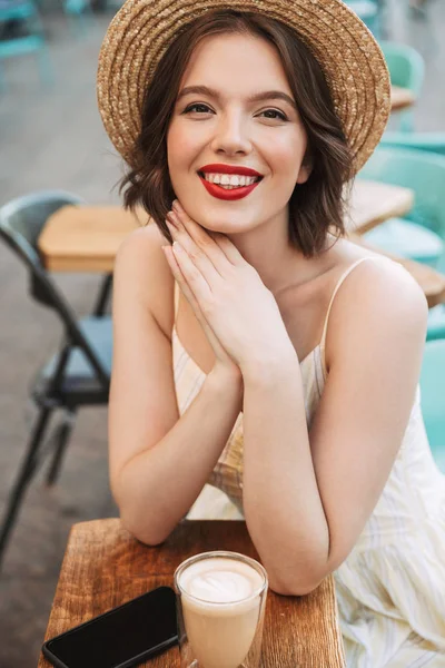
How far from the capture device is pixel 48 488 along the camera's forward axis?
321 cm

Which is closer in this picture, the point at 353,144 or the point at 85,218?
the point at 353,144

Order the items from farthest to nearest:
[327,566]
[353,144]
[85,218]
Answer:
[85,218]
[353,144]
[327,566]

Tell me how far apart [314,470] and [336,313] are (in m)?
0.29

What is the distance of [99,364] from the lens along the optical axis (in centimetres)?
267

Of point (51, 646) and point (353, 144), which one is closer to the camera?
point (51, 646)

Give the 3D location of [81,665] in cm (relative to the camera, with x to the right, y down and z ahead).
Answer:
(-17, 40, 109)

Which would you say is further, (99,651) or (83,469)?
(83,469)

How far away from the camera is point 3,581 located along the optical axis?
273 centimetres

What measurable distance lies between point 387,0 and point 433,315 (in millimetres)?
10414

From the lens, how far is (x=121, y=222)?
3.30m

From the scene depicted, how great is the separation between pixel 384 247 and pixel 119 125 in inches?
79.8

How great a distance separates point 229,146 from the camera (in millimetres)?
1360

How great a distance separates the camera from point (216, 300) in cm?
141

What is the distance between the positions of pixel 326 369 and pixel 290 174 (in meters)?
0.33

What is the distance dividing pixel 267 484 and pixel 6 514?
1686 mm

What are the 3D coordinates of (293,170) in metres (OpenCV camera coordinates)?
(0.11, -0.26, 1.43)

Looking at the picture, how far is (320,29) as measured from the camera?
1405 millimetres

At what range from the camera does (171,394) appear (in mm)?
1569

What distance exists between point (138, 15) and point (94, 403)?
1465 millimetres

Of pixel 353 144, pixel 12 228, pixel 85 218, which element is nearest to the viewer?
pixel 353 144

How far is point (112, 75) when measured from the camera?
1552 mm

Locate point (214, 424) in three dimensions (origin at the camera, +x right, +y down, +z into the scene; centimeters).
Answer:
(-1, 14, 136)
